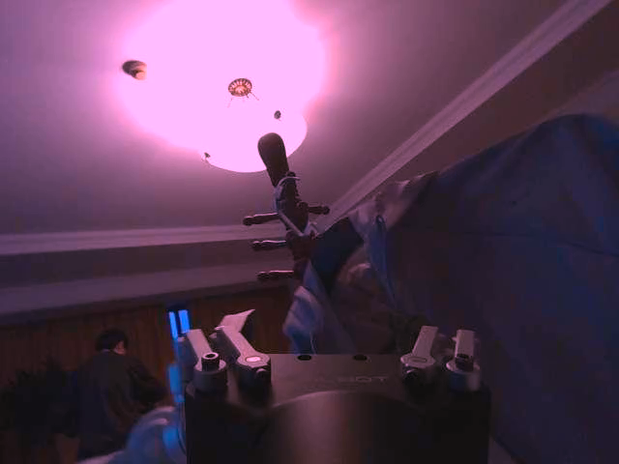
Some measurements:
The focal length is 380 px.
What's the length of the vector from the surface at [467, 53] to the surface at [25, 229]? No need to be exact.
About 11 ft.
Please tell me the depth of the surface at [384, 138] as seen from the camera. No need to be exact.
About 10 ft.
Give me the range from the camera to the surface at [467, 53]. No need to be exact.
Looks like 8 ft.
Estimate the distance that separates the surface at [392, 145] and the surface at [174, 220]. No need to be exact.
7 ft
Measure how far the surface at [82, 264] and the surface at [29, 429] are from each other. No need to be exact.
Close to 5 ft.
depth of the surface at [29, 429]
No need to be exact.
It's roughly 12 ft from the lens.
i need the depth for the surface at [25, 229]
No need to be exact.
Approximately 10 ft.
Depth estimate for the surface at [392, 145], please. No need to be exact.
It's roughly 11 ft from the lens.
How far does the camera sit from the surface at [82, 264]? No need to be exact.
12 ft, roughly.
